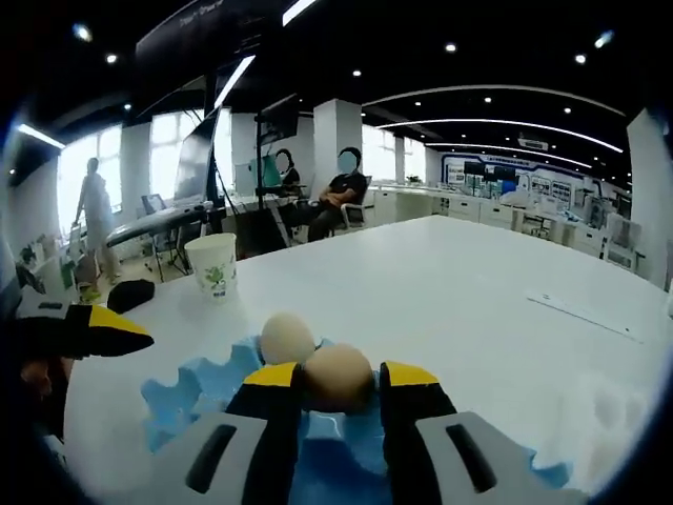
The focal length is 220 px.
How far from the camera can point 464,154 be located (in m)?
5.696

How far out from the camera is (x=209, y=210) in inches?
17.27

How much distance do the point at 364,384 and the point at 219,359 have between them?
0.151 m

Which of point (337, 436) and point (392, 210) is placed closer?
point (337, 436)

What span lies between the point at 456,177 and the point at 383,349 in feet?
23.981

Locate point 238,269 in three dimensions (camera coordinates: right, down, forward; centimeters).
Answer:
(-19.4, 1.6, 39.2)

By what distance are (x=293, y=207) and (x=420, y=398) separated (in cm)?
236.9

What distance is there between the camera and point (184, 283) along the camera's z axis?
326 millimetres

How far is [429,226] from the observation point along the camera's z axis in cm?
70.2

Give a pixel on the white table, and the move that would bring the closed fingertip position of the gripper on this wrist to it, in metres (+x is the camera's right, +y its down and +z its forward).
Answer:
(452,304), offset (0.139, 0.003, 0.140)

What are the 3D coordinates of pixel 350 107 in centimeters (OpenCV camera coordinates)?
(21.5, -322.3, 387.2)

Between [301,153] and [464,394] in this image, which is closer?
[464,394]

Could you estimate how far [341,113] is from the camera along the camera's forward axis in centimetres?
376.5

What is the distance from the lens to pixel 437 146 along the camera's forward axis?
19.441ft

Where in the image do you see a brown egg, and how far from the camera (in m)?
[339,376], 0.100 m

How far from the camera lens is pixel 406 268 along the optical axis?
1.260ft

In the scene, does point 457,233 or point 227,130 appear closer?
point 457,233

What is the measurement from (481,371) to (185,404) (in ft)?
0.802

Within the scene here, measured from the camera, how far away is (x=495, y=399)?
12.3 cm

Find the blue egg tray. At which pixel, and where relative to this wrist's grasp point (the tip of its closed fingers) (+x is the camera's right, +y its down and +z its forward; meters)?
(179,401), offset (-0.129, 0.047, -0.022)

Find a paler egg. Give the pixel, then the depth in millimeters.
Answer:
(286, 339), 143 millimeters
